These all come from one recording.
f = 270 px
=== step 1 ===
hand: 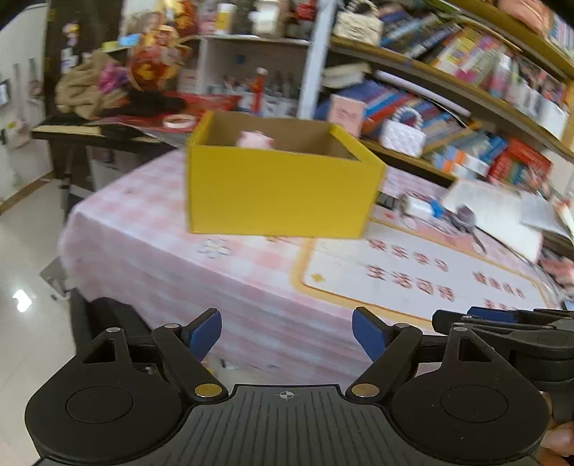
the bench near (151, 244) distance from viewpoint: 30.0 cm
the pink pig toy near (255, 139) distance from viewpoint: 38.6 cm
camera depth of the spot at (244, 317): 30.3 cm
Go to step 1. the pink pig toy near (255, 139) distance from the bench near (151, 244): 21.8 cm
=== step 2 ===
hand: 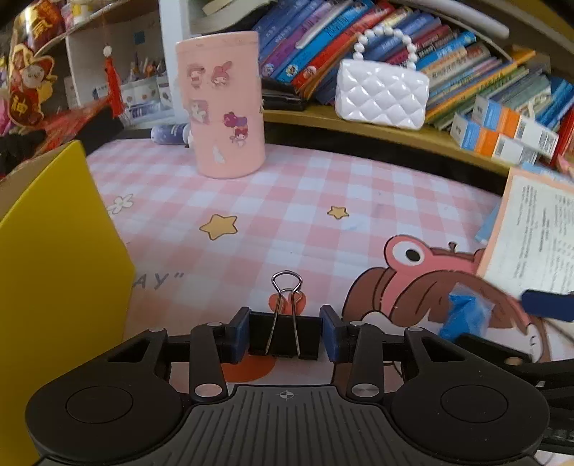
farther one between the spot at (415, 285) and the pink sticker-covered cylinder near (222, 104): the pink sticker-covered cylinder near (222, 104)
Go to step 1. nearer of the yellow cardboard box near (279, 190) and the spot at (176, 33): the yellow cardboard box near (279, 190)
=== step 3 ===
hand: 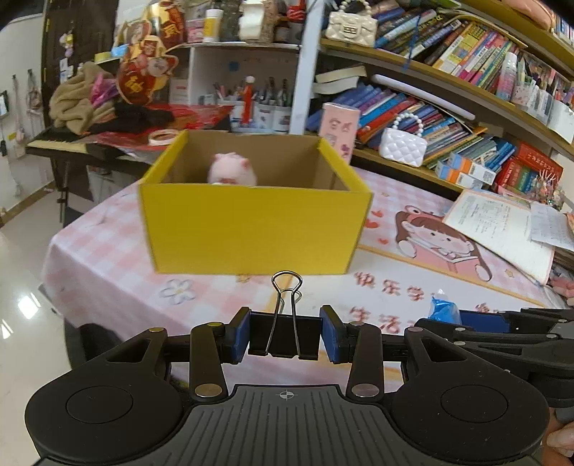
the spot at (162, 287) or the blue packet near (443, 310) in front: the blue packet near (443, 310)
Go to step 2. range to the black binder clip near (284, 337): 14.8 cm
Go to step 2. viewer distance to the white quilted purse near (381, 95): 28.6 cm
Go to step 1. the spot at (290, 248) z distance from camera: 33.9 cm
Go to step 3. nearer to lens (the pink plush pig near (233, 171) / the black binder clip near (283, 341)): the black binder clip
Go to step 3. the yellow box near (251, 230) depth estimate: 27.4 cm
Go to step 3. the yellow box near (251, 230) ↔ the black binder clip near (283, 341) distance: 16.3 cm
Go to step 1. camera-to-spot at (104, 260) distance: 35.7 cm
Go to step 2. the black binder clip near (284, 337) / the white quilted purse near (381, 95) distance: 30.7 cm
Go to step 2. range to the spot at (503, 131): 25.5 cm
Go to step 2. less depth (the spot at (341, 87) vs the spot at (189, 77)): the spot at (189, 77)
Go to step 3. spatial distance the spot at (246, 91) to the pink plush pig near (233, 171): 43.7 cm
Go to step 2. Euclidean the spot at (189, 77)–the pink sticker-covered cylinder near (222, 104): 4.7 cm
